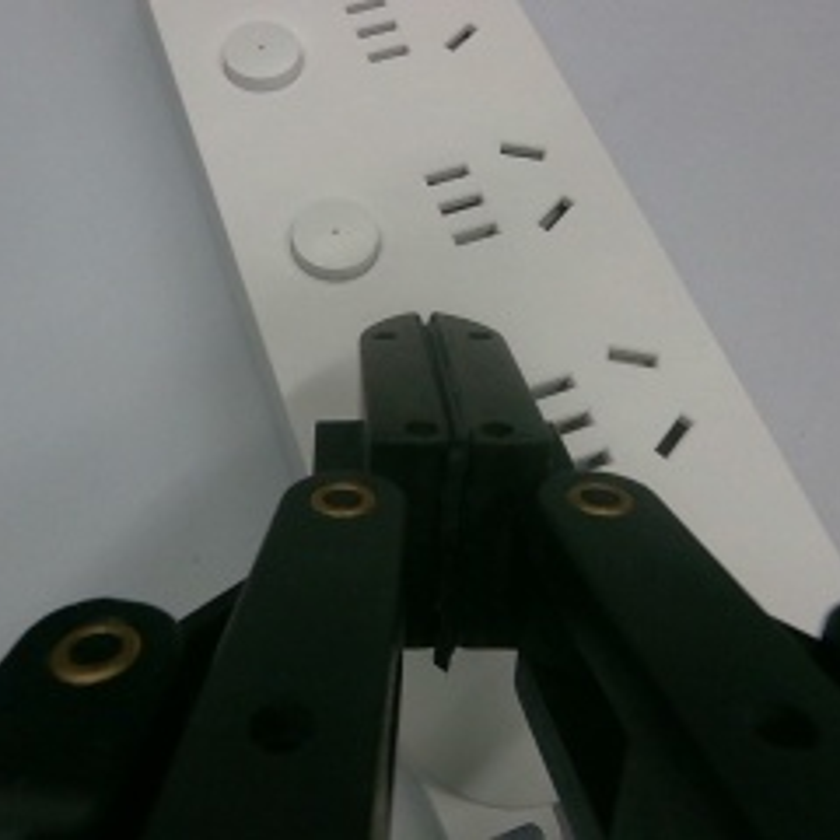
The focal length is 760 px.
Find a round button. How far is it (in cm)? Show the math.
Location: (260, 54)
Edge pixels: (225, 56), (302, 56)
Size in pixels = 302 - 225 = 77 px
Actual size ~ 1.4 cm
Distance from the camera = focal length * actual size / size in pixels = 760 * 1.4 / 77 = 13.8 cm
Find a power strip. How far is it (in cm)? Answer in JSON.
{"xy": [418, 190], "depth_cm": 13.2}
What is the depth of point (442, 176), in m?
0.13
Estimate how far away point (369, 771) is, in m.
0.05
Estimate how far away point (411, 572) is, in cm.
8.6
